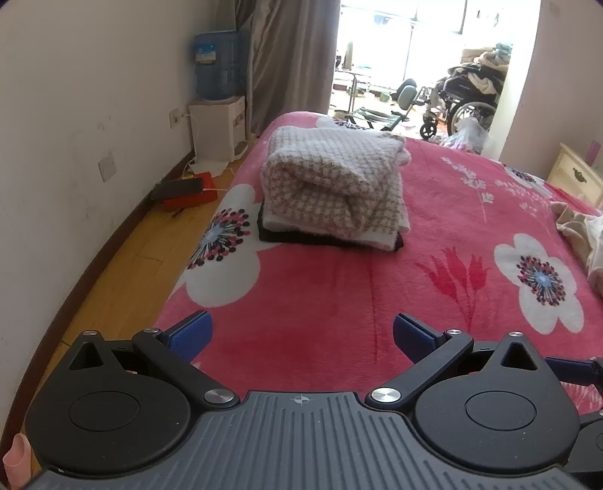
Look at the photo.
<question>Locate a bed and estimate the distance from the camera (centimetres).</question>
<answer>x=339, y=294, 34.2 cm</answer>
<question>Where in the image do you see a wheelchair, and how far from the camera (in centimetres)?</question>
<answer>x=467, y=98, 164.6 cm</answer>
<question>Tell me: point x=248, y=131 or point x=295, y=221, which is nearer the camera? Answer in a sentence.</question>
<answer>For point x=248, y=131 versus point x=295, y=221, closer to the camera is point x=295, y=221.</answer>
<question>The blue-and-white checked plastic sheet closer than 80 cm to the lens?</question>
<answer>I'd need a view that shows the blue-and-white checked plastic sheet, and this one doesn't.</answer>
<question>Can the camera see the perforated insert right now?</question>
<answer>no</answer>
